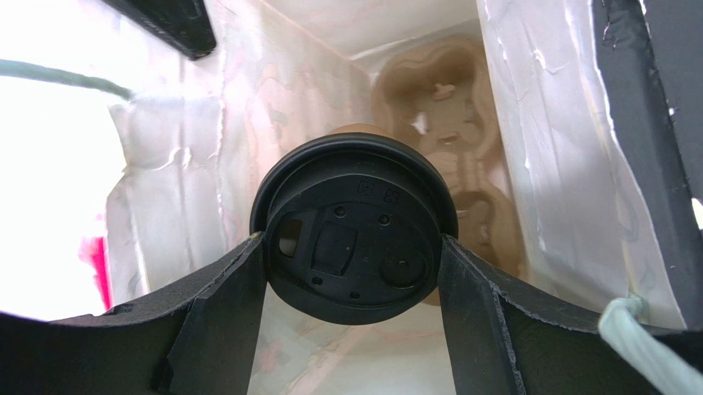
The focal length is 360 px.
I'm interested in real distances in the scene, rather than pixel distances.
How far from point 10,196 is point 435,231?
695 mm

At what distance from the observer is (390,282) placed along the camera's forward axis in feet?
0.49

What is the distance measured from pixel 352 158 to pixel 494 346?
0.08 metres

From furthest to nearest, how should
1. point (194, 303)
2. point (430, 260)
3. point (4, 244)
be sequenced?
point (4, 244), point (430, 260), point (194, 303)

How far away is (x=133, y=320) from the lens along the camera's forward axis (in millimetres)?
61

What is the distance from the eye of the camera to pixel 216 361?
0.297ft

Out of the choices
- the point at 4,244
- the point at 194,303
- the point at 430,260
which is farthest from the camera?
the point at 4,244

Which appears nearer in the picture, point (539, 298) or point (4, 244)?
point (539, 298)

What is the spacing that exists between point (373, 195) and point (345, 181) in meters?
0.01

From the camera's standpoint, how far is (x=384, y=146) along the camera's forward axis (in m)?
0.13

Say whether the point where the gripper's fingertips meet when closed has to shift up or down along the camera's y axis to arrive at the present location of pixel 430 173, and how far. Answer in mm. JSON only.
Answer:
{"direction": "up", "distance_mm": 30}

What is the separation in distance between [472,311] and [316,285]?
6.7 centimetres

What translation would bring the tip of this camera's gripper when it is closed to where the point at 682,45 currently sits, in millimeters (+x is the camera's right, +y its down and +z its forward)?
(250, -138, 121)

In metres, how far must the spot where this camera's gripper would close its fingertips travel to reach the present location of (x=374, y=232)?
0.01

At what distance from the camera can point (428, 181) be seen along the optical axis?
139 mm

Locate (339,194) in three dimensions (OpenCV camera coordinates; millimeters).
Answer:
(-6, -2, 130)

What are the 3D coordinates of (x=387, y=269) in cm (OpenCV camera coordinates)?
(1.3, 2.8, 14.6)

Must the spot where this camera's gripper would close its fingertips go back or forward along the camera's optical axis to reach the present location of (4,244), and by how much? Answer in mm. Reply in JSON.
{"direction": "forward", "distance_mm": 379}

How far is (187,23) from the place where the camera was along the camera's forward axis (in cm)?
12.9

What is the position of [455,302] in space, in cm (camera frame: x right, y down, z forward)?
(3.4, 3.5, 12.2)

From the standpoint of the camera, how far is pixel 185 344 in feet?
0.24

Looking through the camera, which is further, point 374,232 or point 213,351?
point 374,232

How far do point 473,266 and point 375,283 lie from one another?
5.0cm

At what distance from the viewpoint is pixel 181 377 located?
0.07 meters

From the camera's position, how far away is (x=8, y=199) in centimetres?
54.2

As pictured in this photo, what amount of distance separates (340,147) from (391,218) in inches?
1.29

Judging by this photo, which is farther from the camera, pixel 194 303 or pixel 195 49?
pixel 195 49
